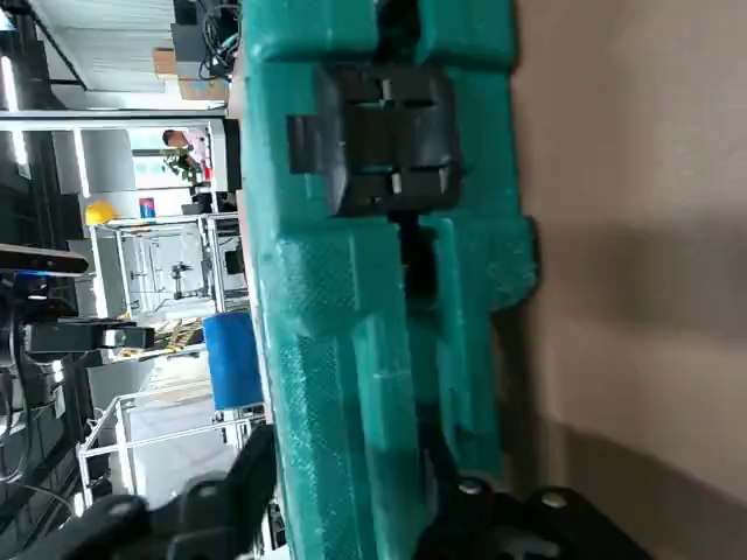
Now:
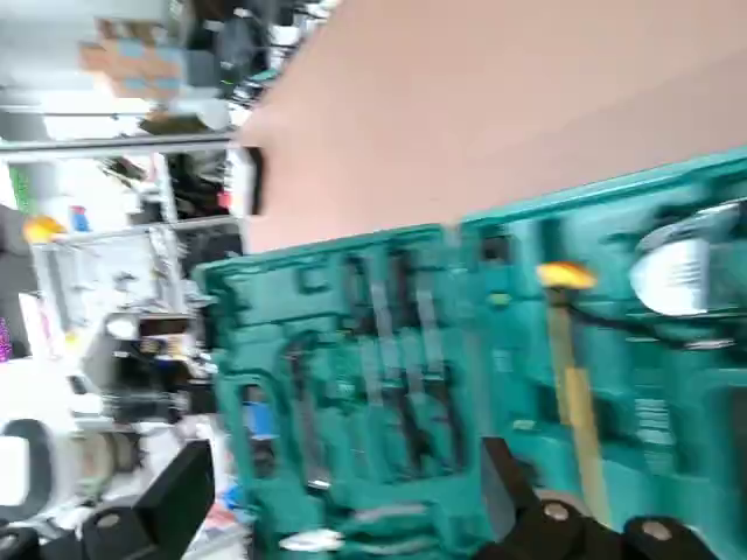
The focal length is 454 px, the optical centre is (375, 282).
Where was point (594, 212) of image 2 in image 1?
hidden
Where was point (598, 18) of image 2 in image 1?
out of view
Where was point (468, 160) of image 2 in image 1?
hidden
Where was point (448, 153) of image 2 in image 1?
hidden
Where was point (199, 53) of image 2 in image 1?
[187, 26]
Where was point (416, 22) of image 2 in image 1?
out of view
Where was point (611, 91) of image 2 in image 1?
out of view
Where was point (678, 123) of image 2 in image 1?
out of view
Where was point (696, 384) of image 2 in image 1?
hidden
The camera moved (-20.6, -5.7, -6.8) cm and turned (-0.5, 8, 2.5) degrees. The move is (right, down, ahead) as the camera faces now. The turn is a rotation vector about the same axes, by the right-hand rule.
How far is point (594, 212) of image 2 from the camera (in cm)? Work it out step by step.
In image 1: hidden, so can't triangulate
Depth ~ 31.2 cm
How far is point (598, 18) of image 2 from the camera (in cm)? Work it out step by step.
In image 1: out of view, so can't triangulate
Depth ~ 30.7 cm
